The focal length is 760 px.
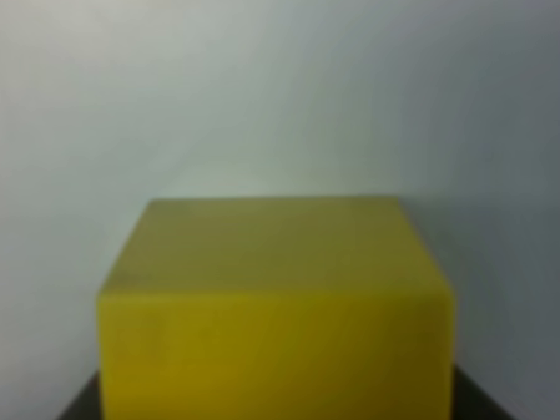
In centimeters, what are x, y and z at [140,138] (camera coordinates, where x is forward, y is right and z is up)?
(11.7, -2.2, 1.1)

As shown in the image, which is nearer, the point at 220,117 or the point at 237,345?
the point at 237,345

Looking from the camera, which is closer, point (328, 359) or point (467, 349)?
point (328, 359)

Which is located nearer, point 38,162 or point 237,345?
point 237,345

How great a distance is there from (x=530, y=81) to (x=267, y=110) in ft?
0.129

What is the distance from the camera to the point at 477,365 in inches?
5.06

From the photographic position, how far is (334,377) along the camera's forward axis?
0.307 ft

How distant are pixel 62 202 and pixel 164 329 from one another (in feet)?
0.122

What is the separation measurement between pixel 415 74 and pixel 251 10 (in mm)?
26

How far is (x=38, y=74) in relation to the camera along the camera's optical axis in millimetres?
114

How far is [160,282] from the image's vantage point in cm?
9.4

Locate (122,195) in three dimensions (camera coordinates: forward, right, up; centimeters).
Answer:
(11.9, -2.5, 0.2)

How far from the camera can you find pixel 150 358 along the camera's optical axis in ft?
0.304

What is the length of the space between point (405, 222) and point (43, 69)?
59mm

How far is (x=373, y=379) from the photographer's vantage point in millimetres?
94

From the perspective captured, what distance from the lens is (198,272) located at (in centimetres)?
9.6

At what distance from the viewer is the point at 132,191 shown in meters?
0.118

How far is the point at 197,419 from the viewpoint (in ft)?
0.311

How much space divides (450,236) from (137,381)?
0.182 feet

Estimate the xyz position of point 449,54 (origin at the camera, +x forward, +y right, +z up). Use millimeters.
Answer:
(114, 25, 23)
